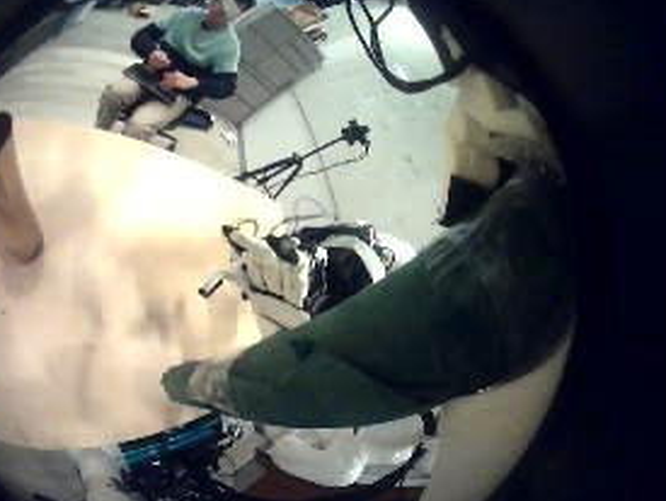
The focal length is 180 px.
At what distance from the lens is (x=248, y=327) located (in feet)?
1.64

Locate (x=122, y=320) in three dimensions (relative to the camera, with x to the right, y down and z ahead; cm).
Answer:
(-37.6, 13.4, 16.2)

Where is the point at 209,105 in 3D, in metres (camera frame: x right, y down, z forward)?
(-1.126, -1.703, 1.385)

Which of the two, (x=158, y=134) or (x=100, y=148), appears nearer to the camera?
(x=100, y=148)

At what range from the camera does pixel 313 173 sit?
1.02 metres

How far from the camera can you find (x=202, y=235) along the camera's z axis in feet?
1.36

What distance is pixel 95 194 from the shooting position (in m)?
0.14

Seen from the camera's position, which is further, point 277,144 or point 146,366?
point 277,144

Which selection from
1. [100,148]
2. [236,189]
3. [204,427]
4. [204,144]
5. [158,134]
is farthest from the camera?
[204,144]

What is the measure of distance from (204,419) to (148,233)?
1.836 ft

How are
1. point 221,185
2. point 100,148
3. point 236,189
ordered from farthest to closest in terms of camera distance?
point 236,189
point 221,185
point 100,148

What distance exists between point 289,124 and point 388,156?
0.98 metres

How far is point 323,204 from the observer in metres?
1.31

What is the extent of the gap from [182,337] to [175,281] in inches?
5.51

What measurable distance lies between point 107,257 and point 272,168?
2.975 feet

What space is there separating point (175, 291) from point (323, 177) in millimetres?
1248

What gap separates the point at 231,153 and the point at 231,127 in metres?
0.49

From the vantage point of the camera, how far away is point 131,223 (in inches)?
8.80

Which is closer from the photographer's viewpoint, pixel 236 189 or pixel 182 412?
pixel 182 412

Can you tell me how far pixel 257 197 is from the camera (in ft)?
2.43

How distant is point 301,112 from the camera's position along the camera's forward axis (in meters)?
1.50

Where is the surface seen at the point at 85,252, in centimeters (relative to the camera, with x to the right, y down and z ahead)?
(-42.6, -1.2, 11.6)

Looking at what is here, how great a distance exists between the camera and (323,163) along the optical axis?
136.5cm
